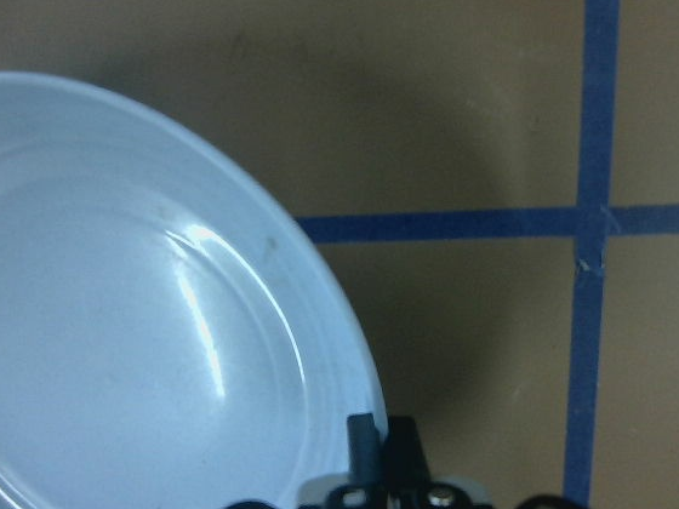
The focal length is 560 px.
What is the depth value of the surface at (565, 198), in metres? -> 0.184 metres
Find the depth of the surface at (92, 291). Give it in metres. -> 0.168 metres
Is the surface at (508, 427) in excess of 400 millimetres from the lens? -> No
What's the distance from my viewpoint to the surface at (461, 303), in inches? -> 7.9 inches
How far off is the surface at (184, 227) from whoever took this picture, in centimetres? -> 16.0 centimetres
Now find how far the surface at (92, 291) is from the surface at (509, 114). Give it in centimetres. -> 14.1 centimetres
